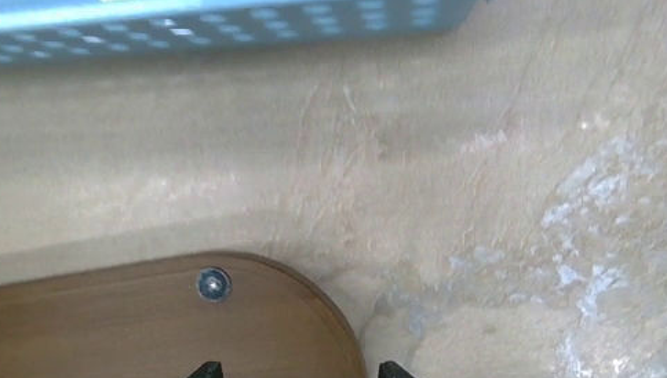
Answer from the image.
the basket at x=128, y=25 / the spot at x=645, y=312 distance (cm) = 19
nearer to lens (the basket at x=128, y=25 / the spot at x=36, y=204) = basket at x=128, y=25
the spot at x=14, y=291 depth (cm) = 21
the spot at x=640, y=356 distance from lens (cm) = 21
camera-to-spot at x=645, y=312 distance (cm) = 21
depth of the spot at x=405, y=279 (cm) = 22
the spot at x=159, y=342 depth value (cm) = 20
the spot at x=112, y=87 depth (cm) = 23
